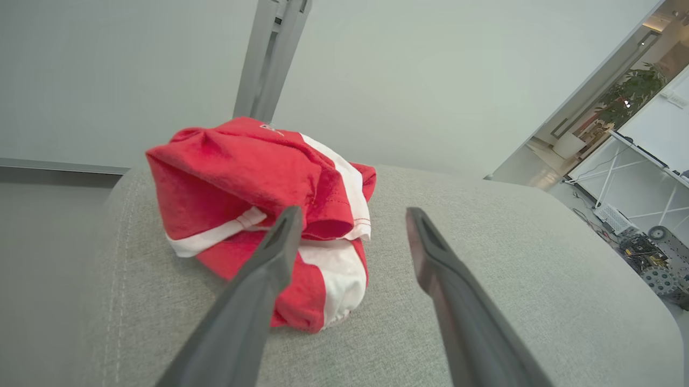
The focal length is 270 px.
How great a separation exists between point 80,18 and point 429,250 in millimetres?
552

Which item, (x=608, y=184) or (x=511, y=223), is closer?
(x=511, y=223)

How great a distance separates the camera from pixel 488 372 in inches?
2.05

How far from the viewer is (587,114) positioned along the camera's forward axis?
359.7cm

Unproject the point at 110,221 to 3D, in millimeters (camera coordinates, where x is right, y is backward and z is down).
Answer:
(-205, -224, 26)

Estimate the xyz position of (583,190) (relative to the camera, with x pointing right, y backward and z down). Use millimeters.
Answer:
(2701, -2886, -30)

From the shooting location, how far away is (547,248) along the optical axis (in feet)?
1.48

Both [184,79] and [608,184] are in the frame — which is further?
[608,184]

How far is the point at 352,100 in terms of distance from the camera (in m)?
0.61

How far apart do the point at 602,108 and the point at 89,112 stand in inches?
197.37

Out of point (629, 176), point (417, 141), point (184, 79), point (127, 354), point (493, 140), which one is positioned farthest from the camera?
point (629, 176)

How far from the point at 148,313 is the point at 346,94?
545 mm

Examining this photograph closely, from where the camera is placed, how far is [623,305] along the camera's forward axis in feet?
1.38

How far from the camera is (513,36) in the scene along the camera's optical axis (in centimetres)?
63.0

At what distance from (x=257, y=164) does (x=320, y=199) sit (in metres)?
0.04

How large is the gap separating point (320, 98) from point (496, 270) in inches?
18.40

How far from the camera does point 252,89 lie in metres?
0.52

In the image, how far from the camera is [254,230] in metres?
0.18

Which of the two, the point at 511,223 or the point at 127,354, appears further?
the point at 511,223

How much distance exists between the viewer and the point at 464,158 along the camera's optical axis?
3.122ft

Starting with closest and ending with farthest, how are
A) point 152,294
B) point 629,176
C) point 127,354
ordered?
point 127,354
point 152,294
point 629,176

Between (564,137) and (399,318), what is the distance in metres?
4.97

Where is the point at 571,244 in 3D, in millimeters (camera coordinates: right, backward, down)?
(472, -530, 107)
